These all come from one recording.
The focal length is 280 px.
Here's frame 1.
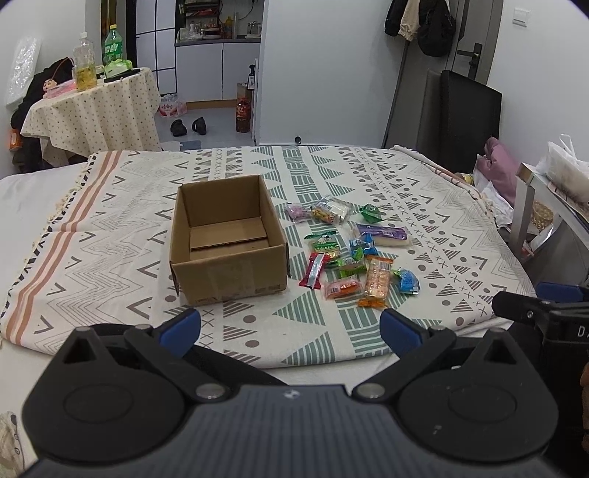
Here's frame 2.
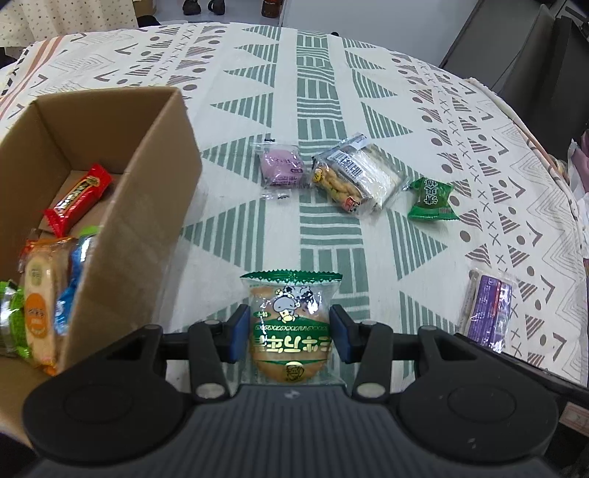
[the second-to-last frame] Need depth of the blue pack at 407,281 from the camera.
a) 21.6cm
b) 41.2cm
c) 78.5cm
b
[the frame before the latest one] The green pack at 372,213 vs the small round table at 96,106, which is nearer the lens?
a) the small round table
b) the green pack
b
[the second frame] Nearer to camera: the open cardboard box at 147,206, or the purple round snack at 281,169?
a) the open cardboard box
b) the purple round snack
a
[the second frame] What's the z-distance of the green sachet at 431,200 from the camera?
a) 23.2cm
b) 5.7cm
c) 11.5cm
a
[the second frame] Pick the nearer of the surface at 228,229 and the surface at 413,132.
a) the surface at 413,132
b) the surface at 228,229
b
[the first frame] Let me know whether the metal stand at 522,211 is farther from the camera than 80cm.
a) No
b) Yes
a
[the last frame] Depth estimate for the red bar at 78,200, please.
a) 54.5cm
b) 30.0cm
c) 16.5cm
c
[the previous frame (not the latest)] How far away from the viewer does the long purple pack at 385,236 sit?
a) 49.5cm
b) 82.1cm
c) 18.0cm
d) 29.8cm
a
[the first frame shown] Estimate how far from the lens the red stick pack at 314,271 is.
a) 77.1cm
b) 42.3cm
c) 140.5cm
b
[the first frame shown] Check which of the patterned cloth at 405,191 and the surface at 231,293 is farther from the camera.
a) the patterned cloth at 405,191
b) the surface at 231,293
a
